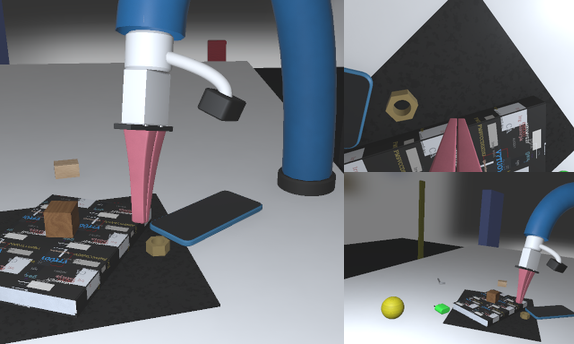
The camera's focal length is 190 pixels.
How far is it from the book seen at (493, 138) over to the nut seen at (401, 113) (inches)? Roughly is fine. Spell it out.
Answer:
Four inches.
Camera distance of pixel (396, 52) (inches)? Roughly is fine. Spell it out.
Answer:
Seven inches.
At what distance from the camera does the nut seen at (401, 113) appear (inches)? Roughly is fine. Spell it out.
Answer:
Seven inches.
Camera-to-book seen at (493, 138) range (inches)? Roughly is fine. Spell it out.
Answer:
Eight inches.
